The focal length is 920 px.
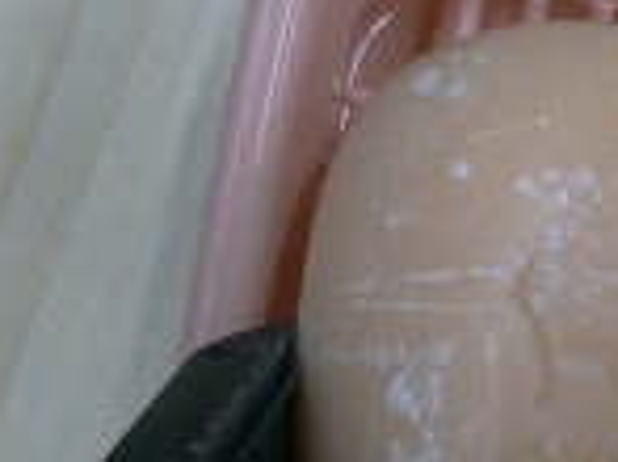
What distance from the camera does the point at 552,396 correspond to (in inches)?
2.88

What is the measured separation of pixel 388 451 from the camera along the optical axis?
0.077 metres

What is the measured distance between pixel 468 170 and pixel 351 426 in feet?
0.083

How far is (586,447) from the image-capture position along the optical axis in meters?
0.071

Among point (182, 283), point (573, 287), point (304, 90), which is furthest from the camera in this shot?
point (182, 283)

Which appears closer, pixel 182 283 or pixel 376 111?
pixel 376 111

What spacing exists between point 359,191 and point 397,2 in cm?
4.8

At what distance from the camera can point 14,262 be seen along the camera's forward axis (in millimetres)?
152

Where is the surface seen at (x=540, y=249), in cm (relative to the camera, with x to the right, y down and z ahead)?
(2.0, 0.2, 7.8)

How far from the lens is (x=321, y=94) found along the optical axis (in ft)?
0.401

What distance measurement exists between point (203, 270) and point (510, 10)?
0.176 ft

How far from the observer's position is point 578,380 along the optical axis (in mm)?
73

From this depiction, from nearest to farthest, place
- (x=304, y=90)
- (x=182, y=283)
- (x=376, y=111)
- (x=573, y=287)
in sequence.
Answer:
(x=573, y=287) < (x=376, y=111) < (x=304, y=90) < (x=182, y=283)

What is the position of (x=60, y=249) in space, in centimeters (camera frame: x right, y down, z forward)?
(-3.7, 0.3, 15.1)

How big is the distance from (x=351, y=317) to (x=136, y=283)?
0.071 meters

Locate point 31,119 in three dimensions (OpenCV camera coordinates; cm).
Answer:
(-4.2, -1.7, 15.5)

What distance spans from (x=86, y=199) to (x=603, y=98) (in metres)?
0.092

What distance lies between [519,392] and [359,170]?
2.8 cm

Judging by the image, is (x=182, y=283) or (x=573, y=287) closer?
(x=573, y=287)

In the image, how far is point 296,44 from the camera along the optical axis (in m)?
0.118

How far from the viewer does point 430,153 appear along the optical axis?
0.085 m

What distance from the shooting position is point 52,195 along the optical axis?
15.2cm
